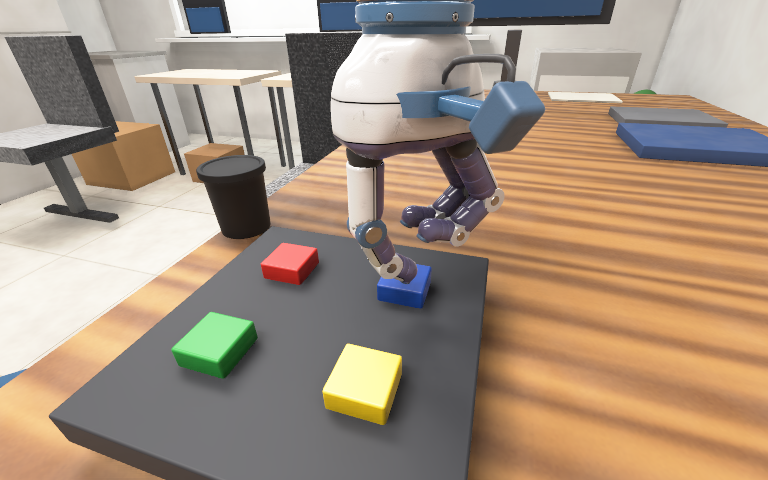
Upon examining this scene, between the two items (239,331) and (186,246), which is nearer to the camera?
(239,331)

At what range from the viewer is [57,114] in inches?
78.75

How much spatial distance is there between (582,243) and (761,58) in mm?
1841

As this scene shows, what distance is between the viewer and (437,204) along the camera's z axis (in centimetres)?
26.3

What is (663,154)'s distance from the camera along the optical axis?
27.24 inches

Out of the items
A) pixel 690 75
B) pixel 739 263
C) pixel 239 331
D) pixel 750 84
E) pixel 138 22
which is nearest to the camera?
pixel 239 331

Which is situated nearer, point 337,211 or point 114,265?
point 337,211

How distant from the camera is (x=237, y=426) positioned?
0.200 m

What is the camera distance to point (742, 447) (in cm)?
22.6

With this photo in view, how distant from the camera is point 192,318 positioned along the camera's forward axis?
0.903 feet

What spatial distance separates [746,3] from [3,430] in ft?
8.700

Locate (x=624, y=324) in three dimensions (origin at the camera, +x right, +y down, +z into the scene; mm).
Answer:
(218, 76, 320)

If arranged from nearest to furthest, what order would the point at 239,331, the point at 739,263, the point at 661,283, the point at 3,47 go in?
1. the point at 239,331
2. the point at 661,283
3. the point at 739,263
4. the point at 3,47

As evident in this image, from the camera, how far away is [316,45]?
45.32 inches

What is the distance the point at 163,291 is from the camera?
1.216 ft

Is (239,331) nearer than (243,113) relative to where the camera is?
Yes

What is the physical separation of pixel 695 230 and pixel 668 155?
1.028 feet

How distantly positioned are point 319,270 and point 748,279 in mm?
446

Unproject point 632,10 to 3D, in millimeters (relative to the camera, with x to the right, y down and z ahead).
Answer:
(1650, -1524, 2347)

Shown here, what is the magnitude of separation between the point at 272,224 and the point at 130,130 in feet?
8.894

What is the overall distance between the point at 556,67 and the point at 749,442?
2130mm

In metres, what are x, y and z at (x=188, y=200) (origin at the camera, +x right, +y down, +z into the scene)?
(-1.319, -0.267, 2.385)

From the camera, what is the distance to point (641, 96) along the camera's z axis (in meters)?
1.293
